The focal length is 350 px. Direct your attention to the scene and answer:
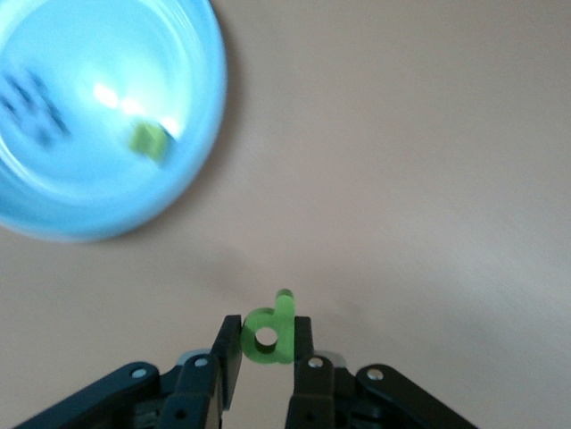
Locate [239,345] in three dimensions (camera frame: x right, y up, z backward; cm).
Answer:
(-2.2, -5.6, -15.3)

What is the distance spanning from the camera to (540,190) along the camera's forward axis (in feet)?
0.732

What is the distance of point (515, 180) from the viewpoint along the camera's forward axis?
224mm

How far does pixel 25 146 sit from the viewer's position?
23.0 cm

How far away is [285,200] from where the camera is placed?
0.230 meters

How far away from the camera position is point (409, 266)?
0.228 m

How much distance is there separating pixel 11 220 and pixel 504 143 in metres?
0.316

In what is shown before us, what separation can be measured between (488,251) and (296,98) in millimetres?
161

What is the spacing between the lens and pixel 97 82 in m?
0.229

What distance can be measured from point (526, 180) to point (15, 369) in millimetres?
370

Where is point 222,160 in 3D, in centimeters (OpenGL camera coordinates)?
(-4.4, 3.9, -23.1)

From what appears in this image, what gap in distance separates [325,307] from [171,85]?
17.8cm

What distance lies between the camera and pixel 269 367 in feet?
0.762

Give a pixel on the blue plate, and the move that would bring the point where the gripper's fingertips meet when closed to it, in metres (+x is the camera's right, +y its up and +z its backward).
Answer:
(98,116), offset (-0.117, 0.130, -0.065)

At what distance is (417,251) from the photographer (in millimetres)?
227

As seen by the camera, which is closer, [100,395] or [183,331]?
[100,395]

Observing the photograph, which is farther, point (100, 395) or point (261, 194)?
point (261, 194)
